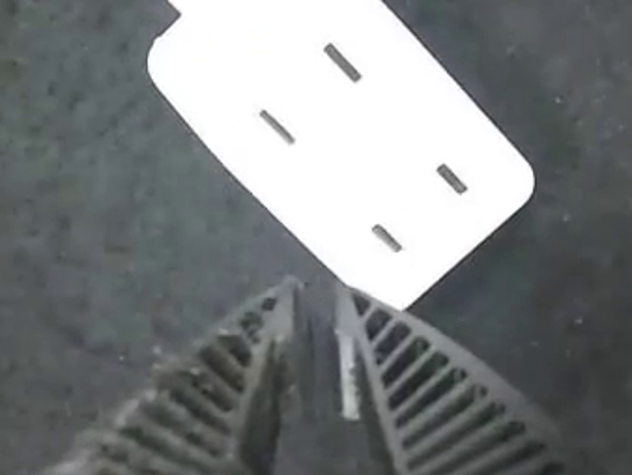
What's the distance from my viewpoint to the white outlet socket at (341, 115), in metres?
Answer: 0.120
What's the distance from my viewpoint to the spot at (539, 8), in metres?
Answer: 0.123
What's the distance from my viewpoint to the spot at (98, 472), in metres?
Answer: 0.094
